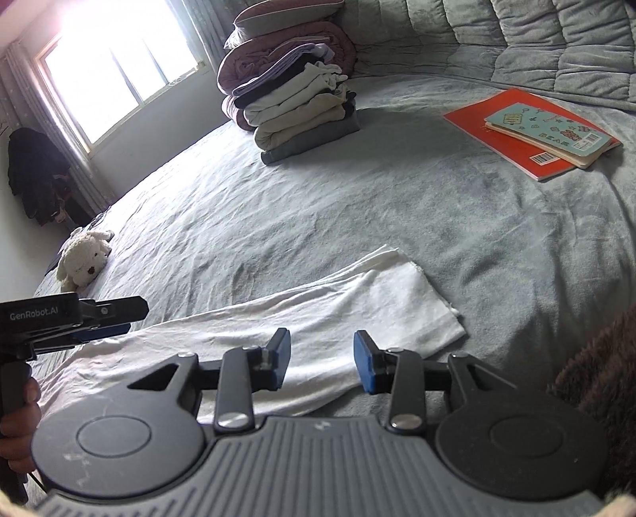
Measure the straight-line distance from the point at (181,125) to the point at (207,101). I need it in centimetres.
31.3 cm
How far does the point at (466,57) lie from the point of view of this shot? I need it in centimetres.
43.3 cm
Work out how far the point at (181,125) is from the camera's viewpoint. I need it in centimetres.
217.5 cm
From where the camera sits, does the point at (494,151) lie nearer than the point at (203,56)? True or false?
true
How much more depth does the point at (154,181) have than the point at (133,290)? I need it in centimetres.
69.4 cm
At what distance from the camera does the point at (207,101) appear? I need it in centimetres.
213.0 cm
